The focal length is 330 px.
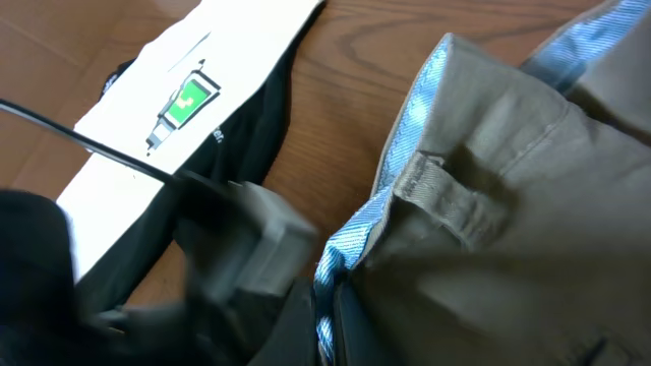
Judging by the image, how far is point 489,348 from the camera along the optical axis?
0.185m

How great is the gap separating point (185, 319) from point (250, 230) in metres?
0.065

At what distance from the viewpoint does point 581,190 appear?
18.3 centimetres

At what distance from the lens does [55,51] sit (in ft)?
2.101

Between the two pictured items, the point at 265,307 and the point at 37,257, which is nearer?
the point at 37,257

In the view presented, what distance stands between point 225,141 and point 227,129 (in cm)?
1.6

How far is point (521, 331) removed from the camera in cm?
17.9

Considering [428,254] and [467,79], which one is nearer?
[467,79]

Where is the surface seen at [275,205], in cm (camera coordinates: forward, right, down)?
(16.5, -2.4, 1.2)

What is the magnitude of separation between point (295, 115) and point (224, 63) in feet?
0.480

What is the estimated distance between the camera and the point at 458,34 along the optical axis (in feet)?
0.984

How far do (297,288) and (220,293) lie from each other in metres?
0.085

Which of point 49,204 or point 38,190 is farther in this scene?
point 38,190

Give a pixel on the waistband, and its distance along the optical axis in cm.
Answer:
(459, 153), 18.7 cm

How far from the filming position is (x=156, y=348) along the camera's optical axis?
0.510 ft

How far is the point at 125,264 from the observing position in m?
0.374

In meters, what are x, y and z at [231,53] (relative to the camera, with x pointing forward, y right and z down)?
(0.428, -0.118, -0.167)

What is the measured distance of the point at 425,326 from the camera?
20.2 cm
